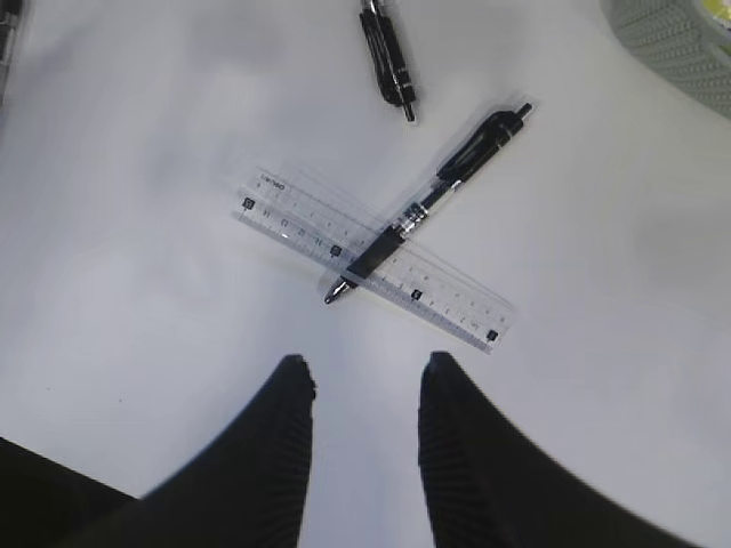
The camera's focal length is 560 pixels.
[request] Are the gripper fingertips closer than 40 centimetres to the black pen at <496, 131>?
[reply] Yes.
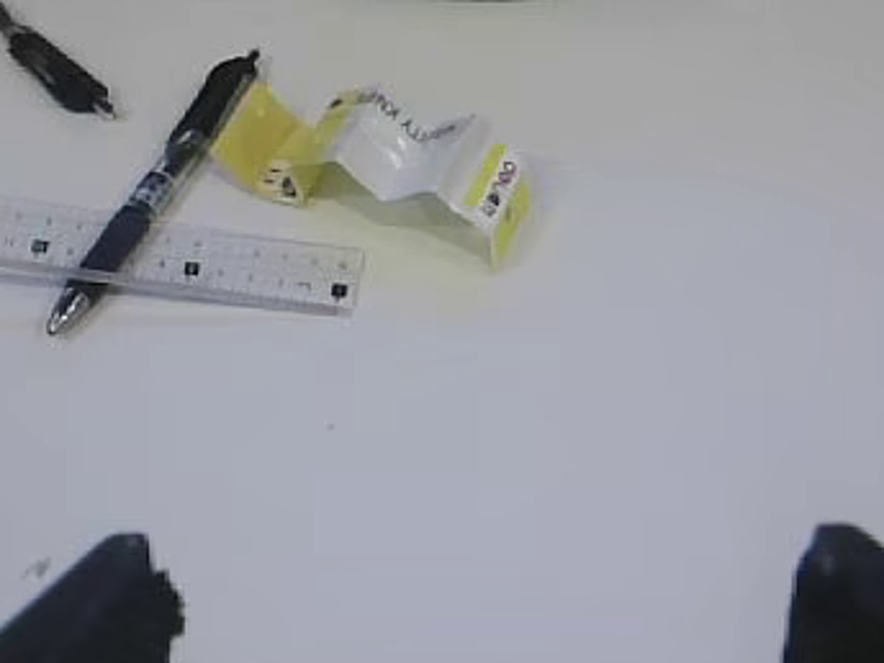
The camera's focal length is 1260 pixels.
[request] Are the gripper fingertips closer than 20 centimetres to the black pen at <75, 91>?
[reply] No.
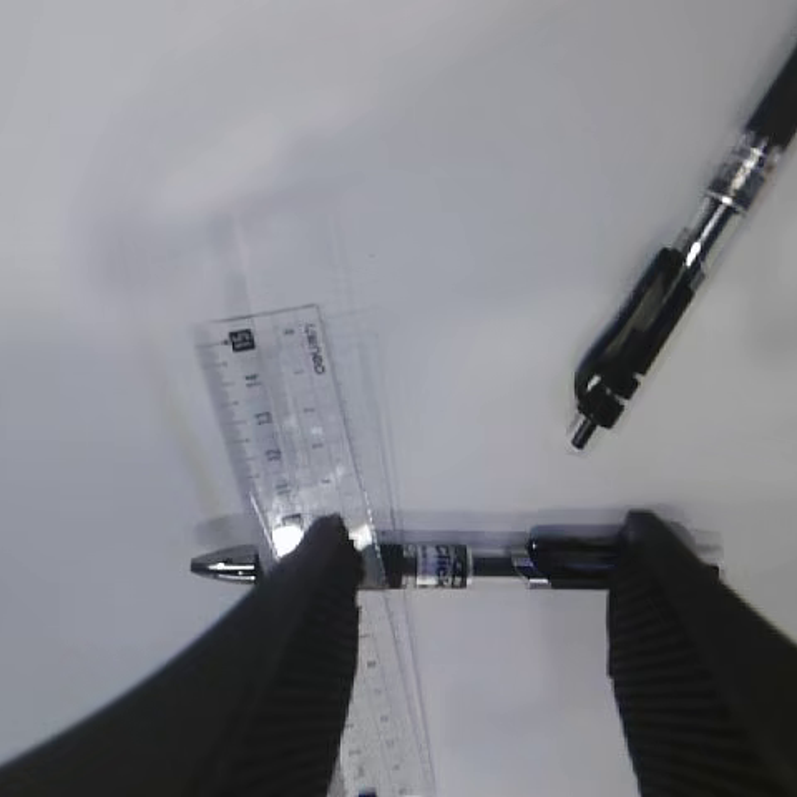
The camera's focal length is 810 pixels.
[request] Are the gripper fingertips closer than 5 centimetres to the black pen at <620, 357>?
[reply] No.
